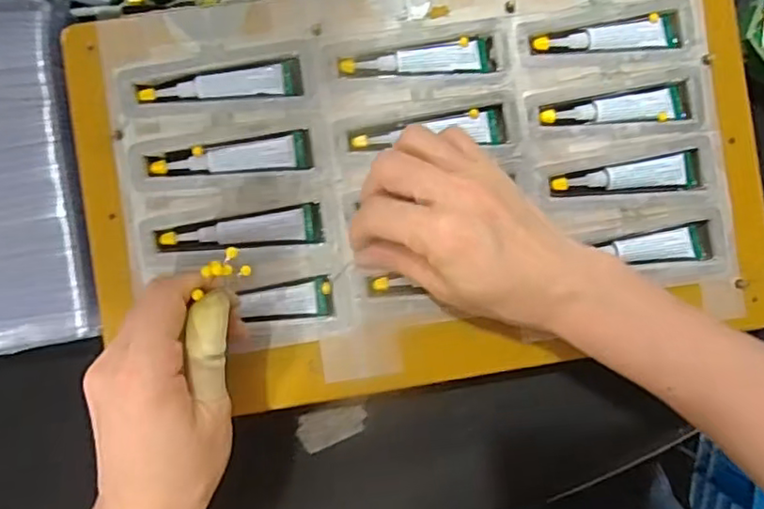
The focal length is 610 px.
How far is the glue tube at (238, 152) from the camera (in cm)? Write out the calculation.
Endpoints: (146, 169), (309, 148)
True span ≈ 9.2 cm
Span in pixels = sqrt((309 - 146)^2 + (169 - 148)^2) = 164 px
Distance from the camera = focal length * true span / span in pixels = 610 * 9.2 / 164 = 34.2 cm
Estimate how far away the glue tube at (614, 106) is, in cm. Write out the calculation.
Endpoints: (539, 121), (685, 101)
True span ≈ 8.7 cm
Span in pixels = sqrt((685 - 539)^2 + (121 - 101)^2) = 147 px
Distance from the camera = focal length * true span / span in pixels = 610 * 8.7 / 147 = 36.1 cm
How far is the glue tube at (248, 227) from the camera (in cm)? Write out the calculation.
Endpoints: (158, 232), (320, 227)
True span ≈ 9.0 cm
Span in pixels = sqrt((320 - 158)^2 + (232 - 227)^2) = 162 px
Distance from the camera = focal length * true span / span in pixels = 610 * 9.0 / 162 = 33.9 cm
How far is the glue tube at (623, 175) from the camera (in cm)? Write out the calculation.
Endpoints: (551, 190), (695, 166)
True span ≈ 8.6 cm
Span in pixels = sqrt((695 - 551)^2 + (190 - 166)^2) = 146 px
Distance from the camera = focal length * true span / span in pixels = 610 * 8.6 / 146 = 35.9 cm
